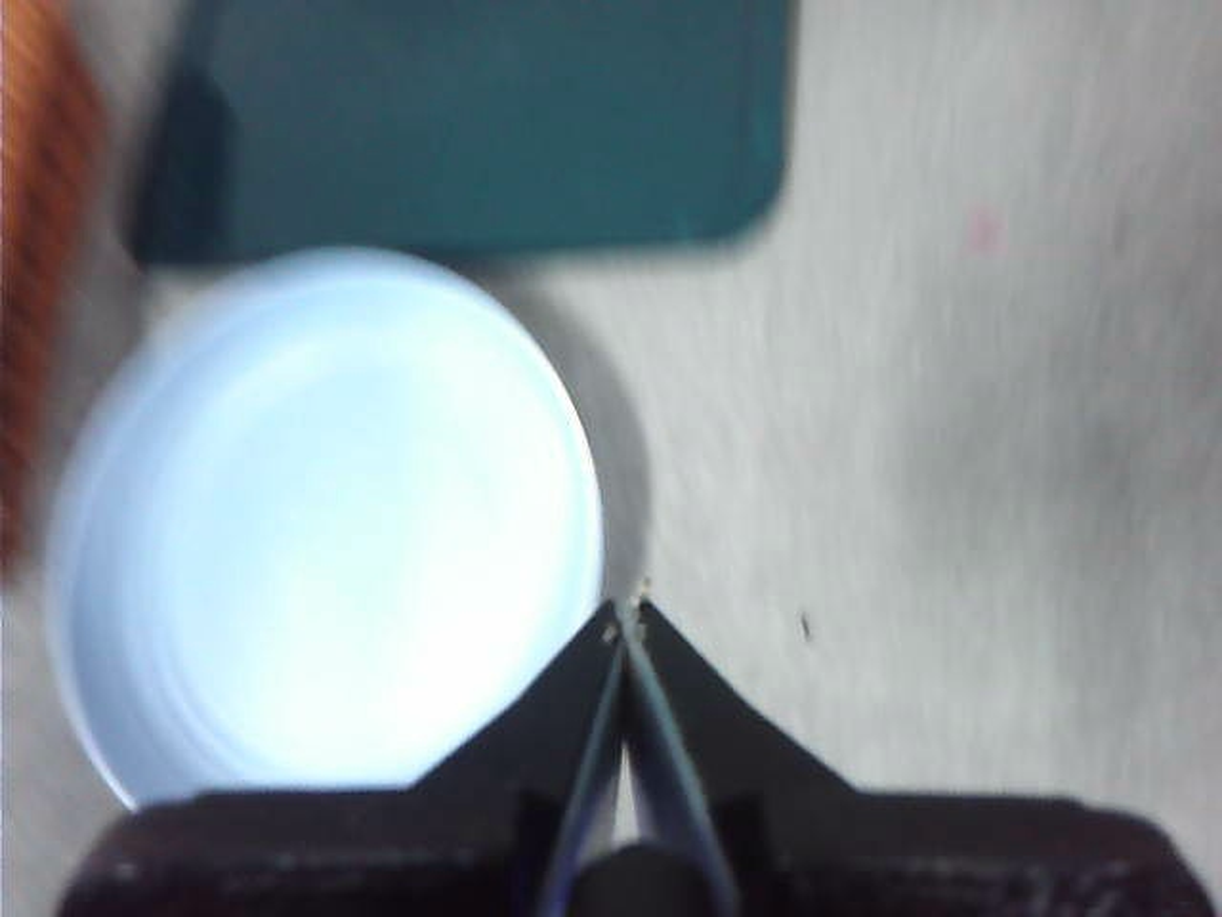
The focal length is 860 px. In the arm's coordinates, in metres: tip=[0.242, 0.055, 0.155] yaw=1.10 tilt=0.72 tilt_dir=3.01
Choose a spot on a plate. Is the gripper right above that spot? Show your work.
Plate: pixel (327, 518)
Where the gripper would land: (758, 696)
Gap right in the image ≈ -0.152 m
Gap up in the image ≈ 0.061 m
Image right, in the arm's axes = (cos(yaw), sin(yaw)) = (cos(1.10), sin(1.10)) = (0.454, 0.891)
Image up, in the arm's axes = (-sin(yaw), cos(yaw)) = (-0.891, 0.454)
Move = gap right × image right + gap up × image up = -0.152 × (0.454, 0.891) + 0.061 × (-0.891, 0.454) = (-0.123, -0.108) m
New position = tip + move = (0.242, 0.055) + (-0.123, -0.108) = (0.119, -0.053) m
Distance to move = √((-0.123)² + (-0.108)²) = 0.164 m
Lined up (within 0.02 m)? 0.164 ≥ 0.02, so no
